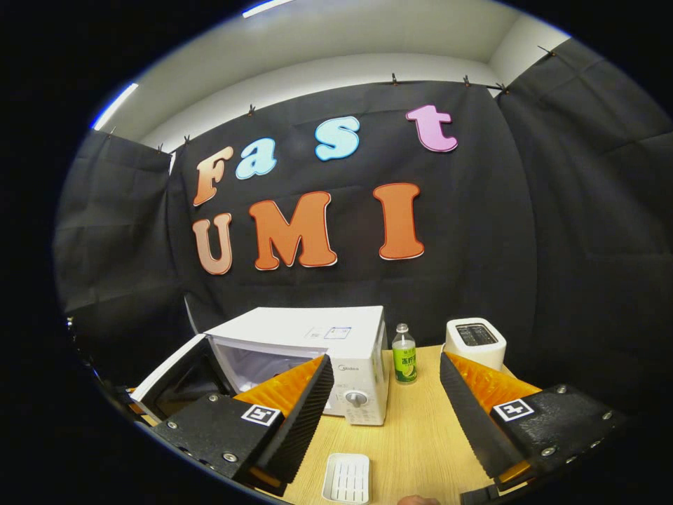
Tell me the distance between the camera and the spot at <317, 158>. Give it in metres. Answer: Around 0.835 meters.
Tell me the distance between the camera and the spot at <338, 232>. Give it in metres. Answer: Around 0.815 meters.
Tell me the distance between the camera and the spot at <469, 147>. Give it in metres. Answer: Around 0.683 meters.
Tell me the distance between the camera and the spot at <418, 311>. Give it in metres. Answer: Around 0.746 meters.
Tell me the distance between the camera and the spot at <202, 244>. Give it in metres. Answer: Around 0.926 meters.
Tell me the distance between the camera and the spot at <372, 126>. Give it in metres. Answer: Around 0.783 meters.
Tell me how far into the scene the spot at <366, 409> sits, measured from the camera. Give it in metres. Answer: Around 0.330 meters.
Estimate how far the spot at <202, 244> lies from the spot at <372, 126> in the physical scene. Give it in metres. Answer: Around 0.947 meters.
